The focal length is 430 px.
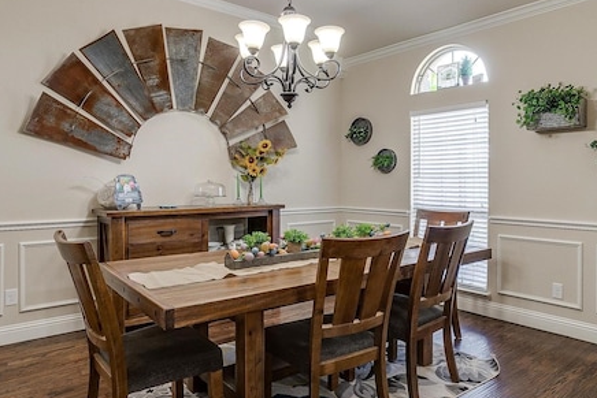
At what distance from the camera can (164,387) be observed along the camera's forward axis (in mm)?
2643

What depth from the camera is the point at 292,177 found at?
491cm

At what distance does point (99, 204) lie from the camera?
367cm

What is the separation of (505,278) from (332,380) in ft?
6.99

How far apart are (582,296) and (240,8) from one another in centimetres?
404

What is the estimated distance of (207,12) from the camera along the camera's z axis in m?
4.17

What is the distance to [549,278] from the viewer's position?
3545 mm

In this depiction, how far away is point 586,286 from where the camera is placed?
3334 mm

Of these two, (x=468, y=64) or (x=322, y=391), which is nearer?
(x=322, y=391)

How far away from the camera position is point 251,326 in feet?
6.51

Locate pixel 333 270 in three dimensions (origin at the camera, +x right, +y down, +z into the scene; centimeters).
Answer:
(18, 36, 222)

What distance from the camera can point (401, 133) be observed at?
15.5 feet

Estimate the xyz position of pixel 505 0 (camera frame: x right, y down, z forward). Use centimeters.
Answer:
(181, -173, 361)

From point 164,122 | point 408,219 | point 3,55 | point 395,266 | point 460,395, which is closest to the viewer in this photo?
point 395,266

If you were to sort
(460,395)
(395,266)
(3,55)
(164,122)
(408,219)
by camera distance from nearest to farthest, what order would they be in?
(395,266) < (460,395) < (3,55) < (164,122) < (408,219)

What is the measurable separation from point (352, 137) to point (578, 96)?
97.5 inches

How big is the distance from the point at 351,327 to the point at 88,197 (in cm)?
264

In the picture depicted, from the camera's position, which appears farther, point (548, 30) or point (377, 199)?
point (377, 199)

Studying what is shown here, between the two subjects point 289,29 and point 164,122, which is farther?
point 164,122

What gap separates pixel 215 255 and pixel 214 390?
35.1 inches

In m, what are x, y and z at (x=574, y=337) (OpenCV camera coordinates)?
(2.21, 1.10, 3.38)

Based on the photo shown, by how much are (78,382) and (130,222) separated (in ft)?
3.74

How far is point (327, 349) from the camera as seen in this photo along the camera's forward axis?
204 centimetres
